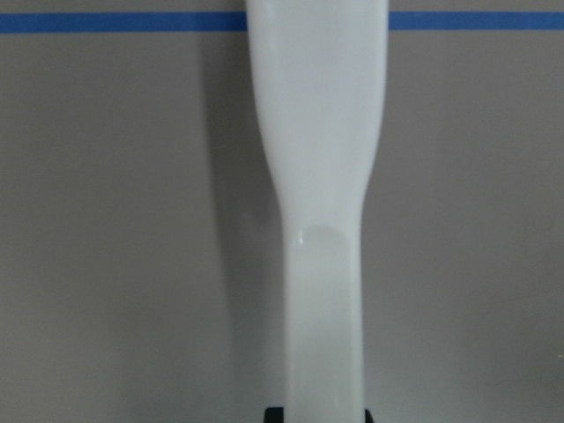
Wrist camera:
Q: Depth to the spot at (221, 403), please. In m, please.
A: 0.286 m
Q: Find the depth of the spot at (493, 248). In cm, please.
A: 27.4 cm
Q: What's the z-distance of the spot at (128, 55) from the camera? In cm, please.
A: 22.4 cm
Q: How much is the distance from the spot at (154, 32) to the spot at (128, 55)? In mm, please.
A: 20 mm
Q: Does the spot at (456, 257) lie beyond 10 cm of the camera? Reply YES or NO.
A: YES
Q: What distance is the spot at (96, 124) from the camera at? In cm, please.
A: 23.2 cm
